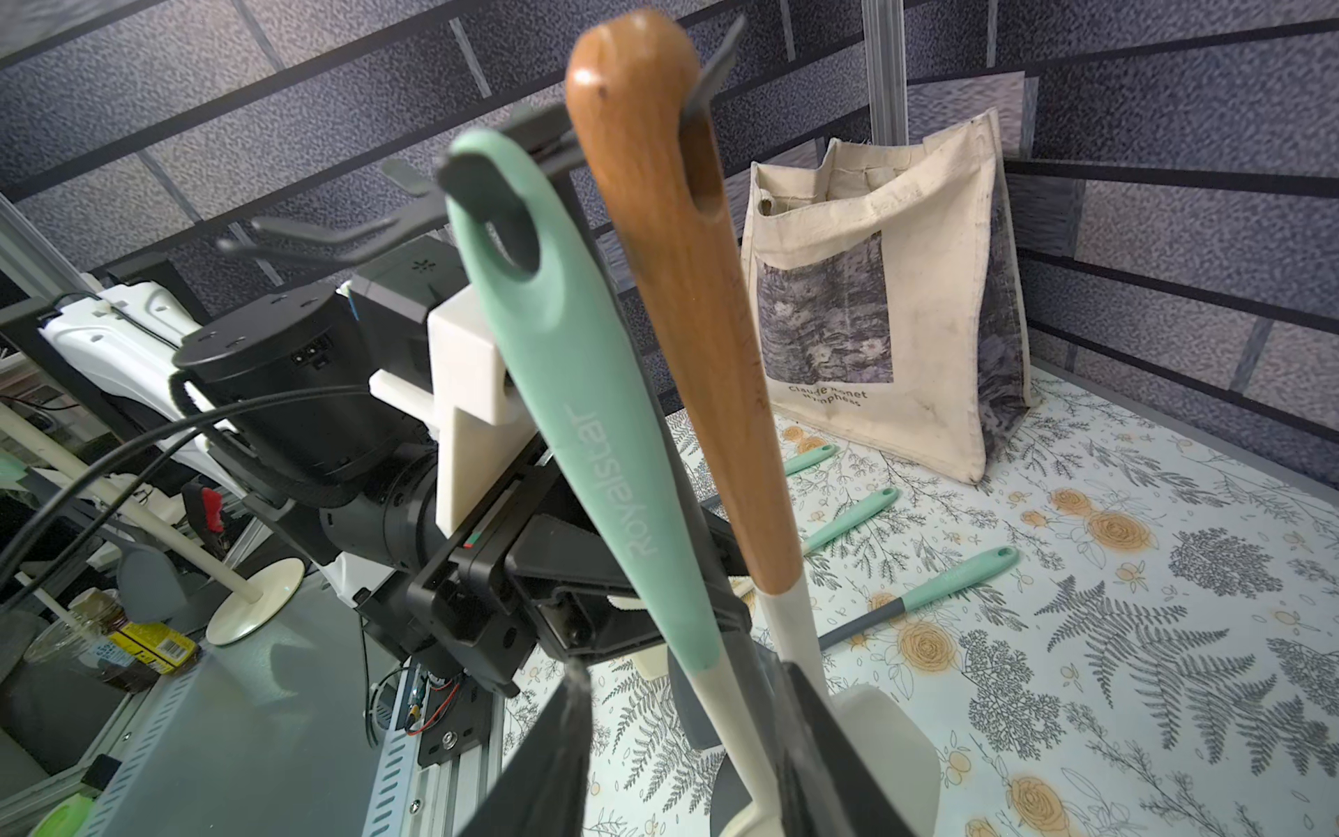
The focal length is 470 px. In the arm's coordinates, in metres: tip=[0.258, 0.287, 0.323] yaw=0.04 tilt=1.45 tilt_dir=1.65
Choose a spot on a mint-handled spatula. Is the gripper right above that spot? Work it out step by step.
Mint-handled spatula: pixel (580, 406)
Where the gripper would land: below the picture
Offset right in the picture ≈ -0.001 m
Offset up in the picture ≈ 0.017 m
Picture right, in the arm's axes = (cos(yaw), sin(yaw)) = (cos(0.04), sin(0.04)) = (0.999, 0.040)
Picture up, in the arm's axes = (-sin(yaw), cos(yaw)) = (-0.040, 0.999)
Move = offset right · picture right + offset up · picture up = -0.001 · (0.999, 0.040) + 0.017 · (-0.040, 0.999) = (-0.002, 0.017) m
Goal = tip + move = (0.258, 0.287) + (-0.002, 0.017) = (0.256, 0.304) m
Length of the move = √((-0.002)² + 0.017²) = 0.017 m
Lined up (within 0.02 m)? 0.017 < 0.02, so yes
